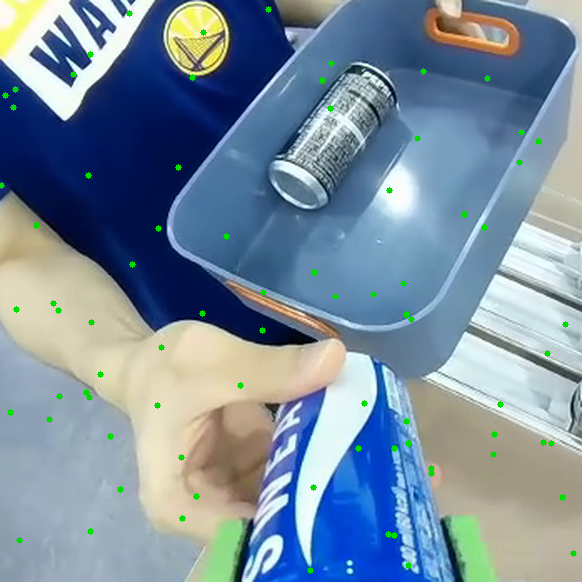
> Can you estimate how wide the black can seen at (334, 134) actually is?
About 0.048 meters.
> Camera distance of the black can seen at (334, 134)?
About 0.422 meters.
